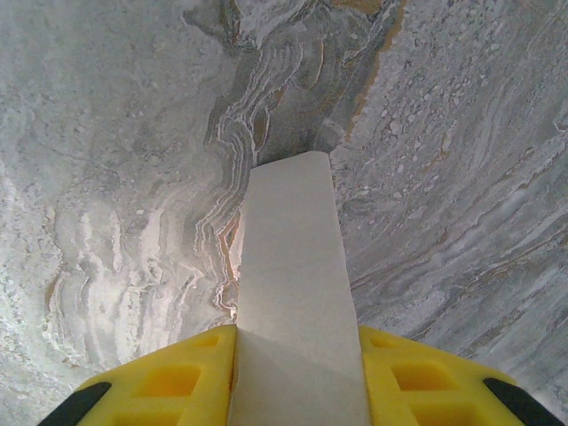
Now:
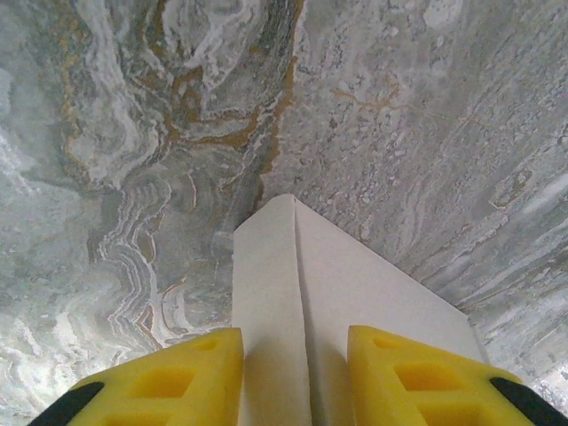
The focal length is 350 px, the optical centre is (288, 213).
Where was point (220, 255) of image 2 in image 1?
[320, 150]
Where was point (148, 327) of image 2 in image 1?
[228, 245]
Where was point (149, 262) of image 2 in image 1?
[256, 150]
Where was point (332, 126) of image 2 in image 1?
[449, 4]
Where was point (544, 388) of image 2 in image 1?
[558, 389]
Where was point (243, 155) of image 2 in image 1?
[372, 26]
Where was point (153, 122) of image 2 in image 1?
out of view
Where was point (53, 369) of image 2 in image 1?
[122, 294]
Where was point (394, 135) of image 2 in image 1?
[495, 24]
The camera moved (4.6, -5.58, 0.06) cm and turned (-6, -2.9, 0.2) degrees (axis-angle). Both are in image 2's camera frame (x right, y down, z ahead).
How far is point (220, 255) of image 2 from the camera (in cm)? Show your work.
Match in image 1: (320, 150)
Lens distortion: small
Without the rotation = (320, 150) rotated by (6, 2.9, -0.2) degrees = (339, 111)
Shift in y = 111 − 255 = -144 px
Pixels from centre = 111 − 213 = -102 px
Depth = (focal length × move down − pixels from centre × move ahead) / shift = (350 × (-5.58) − (-102) × 0.06) / (-144) = (-1953 − (-6.12)) / (-144) = -1946.88 / (-144) = 13.5 cm
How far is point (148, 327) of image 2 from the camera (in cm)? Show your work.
Match in image 1: (228, 245)
Lens distortion: small
Without the rotation = (228, 245) rotated by (6, 2.9, -0.2) degrees = (246, 208)
Shift in y = 208 − 327 = -119 px
Pixels from centre = 208 − 213 = -5 px
Depth = (focal length × move down − pixels from centre × move ahead) / shift = (350 × (-5.58) − (-5) × 0.06) / (-119) = (-1953 − (-0.3)) / (-119) = -1952.7 / (-119) = 16.4 cm
